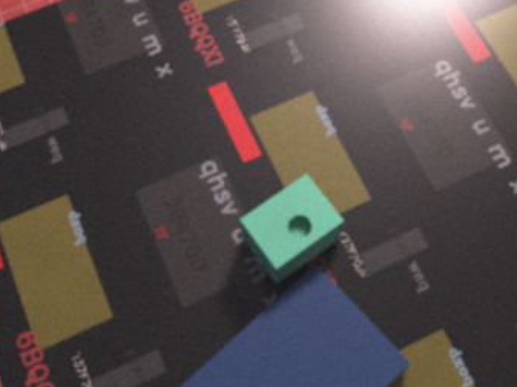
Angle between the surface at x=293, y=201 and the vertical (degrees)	90
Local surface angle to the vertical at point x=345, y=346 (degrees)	90
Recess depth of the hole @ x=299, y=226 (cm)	0.9
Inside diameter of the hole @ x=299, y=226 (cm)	1.9
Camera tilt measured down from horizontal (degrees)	71
